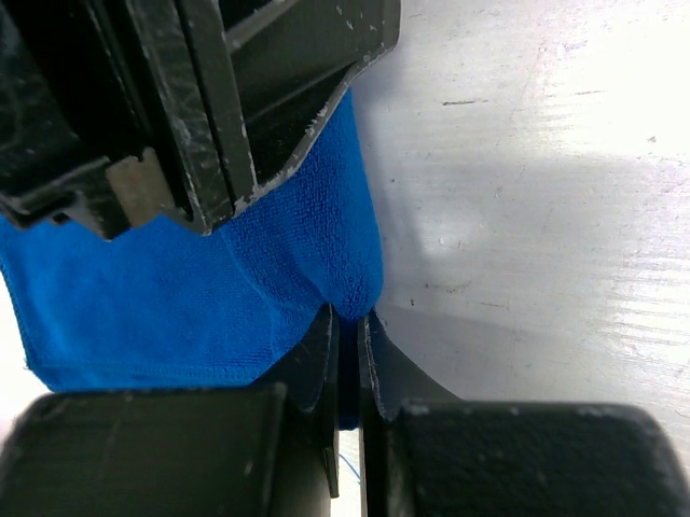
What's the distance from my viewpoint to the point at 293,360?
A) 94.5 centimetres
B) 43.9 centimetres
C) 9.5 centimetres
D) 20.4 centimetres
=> C) 9.5 centimetres
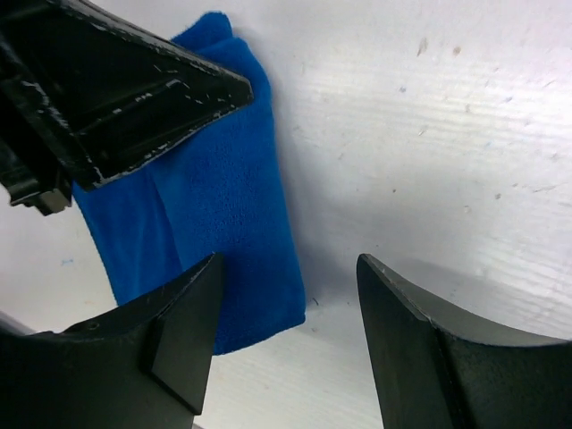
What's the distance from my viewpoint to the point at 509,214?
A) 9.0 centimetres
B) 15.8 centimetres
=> B) 15.8 centimetres
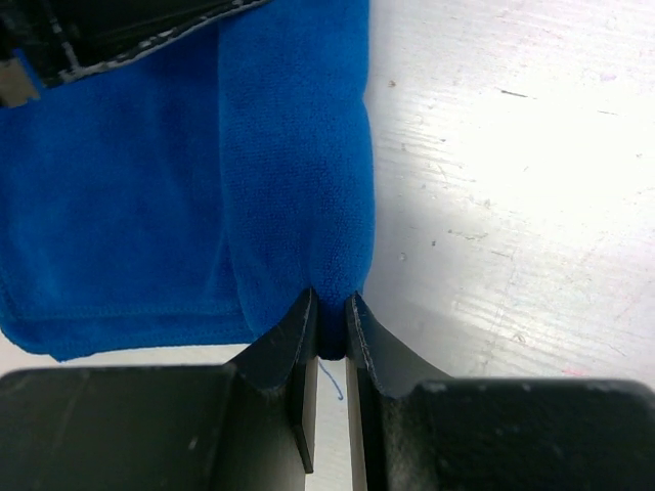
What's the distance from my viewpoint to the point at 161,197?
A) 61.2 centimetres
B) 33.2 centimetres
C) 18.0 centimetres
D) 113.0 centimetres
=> C) 18.0 centimetres
